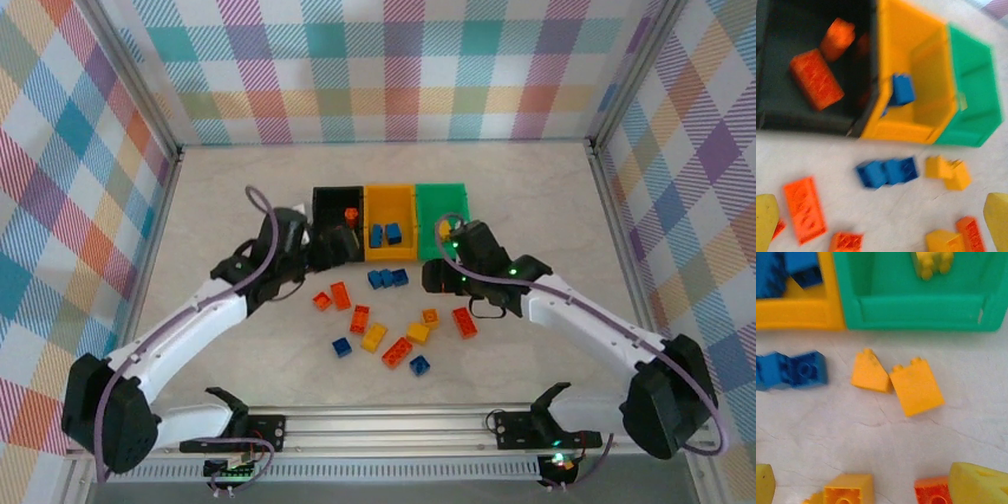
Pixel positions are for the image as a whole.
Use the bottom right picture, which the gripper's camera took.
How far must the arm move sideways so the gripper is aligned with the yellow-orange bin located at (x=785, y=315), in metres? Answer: 0.068 m to the left, more or less.
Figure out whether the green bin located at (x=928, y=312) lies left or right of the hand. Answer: For the green bin located at (x=928, y=312), it's right.
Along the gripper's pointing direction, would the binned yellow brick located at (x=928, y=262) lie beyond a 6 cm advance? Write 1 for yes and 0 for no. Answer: 1
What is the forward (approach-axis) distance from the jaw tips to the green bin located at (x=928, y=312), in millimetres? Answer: That'd be 113 mm.
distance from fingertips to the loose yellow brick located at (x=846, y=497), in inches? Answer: My estimate: 3.9 in.
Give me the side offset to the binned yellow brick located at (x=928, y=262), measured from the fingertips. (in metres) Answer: It comes to 0.057 m to the right.
